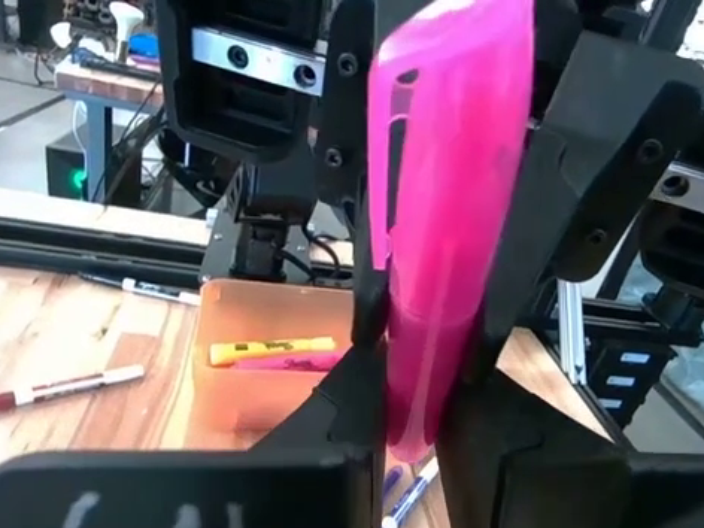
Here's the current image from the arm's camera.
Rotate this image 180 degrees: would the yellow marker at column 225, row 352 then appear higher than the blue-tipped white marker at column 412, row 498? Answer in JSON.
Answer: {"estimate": "no"}
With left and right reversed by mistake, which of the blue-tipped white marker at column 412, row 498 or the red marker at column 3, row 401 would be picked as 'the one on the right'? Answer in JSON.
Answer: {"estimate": "the red marker"}
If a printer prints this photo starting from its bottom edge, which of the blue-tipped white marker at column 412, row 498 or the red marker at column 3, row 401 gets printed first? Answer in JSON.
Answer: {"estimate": "the blue-tipped white marker"}
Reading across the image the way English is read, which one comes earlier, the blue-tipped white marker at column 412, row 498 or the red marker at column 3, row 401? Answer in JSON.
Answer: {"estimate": "the red marker"}
